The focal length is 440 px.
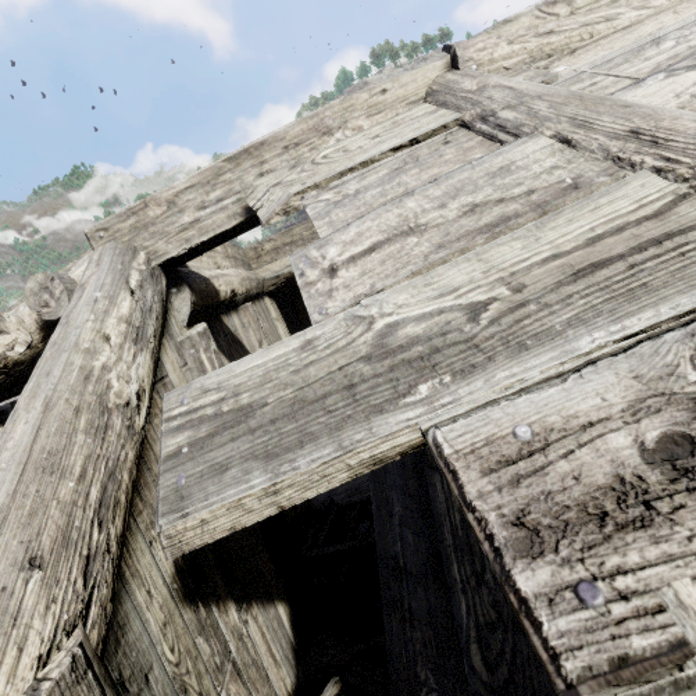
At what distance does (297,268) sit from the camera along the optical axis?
75.0 inches

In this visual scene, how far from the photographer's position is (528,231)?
1.49 m

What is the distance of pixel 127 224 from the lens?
115 inches

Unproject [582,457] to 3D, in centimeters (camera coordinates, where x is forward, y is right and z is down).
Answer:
(93, 48, 23)

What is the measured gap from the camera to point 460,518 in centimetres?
221

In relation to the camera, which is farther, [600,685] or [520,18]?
[520,18]

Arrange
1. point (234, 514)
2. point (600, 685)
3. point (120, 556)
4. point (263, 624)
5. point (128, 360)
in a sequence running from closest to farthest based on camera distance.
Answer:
point (600, 685) → point (234, 514) → point (120, 556) → point (128, 360) → point (263, 624)

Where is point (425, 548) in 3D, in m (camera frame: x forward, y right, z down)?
(2.26, 0.39, 1.02)

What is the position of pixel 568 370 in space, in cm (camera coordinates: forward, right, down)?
(110, 53, 5)

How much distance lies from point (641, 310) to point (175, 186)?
2737 mm

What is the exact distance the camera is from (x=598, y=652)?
2.28 ft

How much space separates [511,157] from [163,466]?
1.76 meters

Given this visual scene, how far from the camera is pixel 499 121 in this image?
217cm

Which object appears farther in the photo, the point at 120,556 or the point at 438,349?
the point at 120,556

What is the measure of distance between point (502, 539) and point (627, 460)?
0.29 metres

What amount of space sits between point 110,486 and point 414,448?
3.67 feet

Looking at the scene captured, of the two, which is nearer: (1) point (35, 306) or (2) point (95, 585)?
(2) point (95, 585)

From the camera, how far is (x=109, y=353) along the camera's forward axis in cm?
201

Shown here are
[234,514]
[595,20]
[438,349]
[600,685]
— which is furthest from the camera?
[595,20]

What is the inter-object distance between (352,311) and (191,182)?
1967 mm

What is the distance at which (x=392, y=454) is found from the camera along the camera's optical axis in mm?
1165

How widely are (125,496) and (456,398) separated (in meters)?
1.28

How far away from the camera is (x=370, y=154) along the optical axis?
250 centimetres
